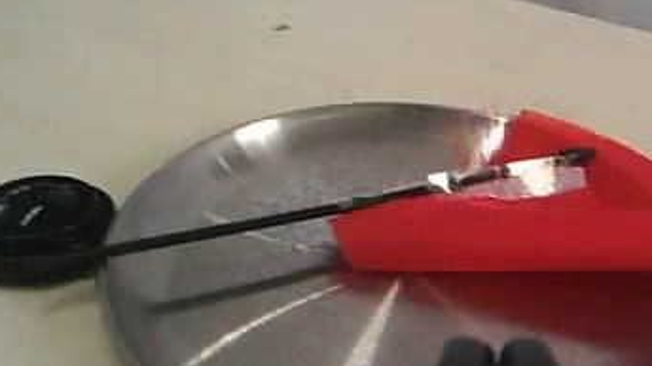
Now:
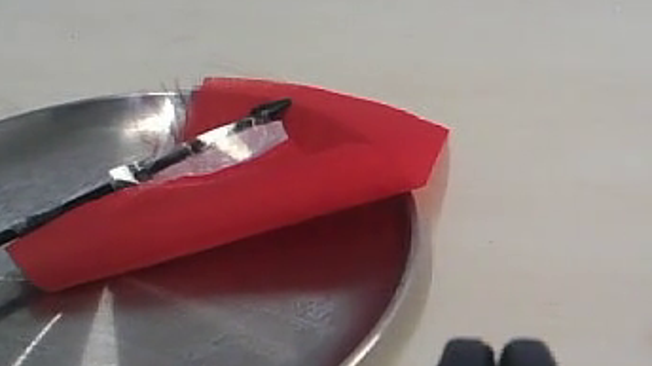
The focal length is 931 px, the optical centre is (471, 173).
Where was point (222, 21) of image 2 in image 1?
[539, 59]
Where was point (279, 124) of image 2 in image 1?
[581, 170]
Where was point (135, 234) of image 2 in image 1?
[437, 239]
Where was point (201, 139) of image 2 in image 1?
[510, 166]
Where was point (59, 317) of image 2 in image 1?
[356, 295]
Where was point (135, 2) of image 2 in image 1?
[465, 23]
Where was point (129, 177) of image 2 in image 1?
[445, 185]
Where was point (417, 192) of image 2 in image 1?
out of view
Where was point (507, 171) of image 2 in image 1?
out of view
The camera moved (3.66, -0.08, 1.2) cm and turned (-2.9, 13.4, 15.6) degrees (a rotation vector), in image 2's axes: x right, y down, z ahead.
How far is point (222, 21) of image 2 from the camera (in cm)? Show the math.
Match in image 1: (539, 59)
Lens distortion: small
Corrected for the turn = (539, 59) rotated by (2.9, -13.4, -15.6) degrees = (281, 25)
Disparity in x = 281 - 222 = 59 px
Pixels from centre = 281 - 471 = -190 px
Depth = (focal length * move right - pixels from centre * move ahead) / disparity = (931 * 3.66 - (-190) * 1.2) / 59 = (3407.46 - (-228)) / 59 = 3635.46 / 59 = 61.6 cm
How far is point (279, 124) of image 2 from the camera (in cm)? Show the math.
Match in image 1: (581, 170)
Lens distortion: small
Corrected for the turn = (581, 170) rotated by (2.9, -13.4, -15.6) degrees = (354, 123)
Disparity in x = 354 - 279 = 75 px
Pixels from centre = 354 - 471 = -117 px
Depth = (focal length * move right - pixels from centre * move ahead) / disparity = (931 * 3.66 - (-117) * 1.2) / 75 = (3407.46 - (-140.4)) / 75 = 3547.86 / 75 = 47.3 cm
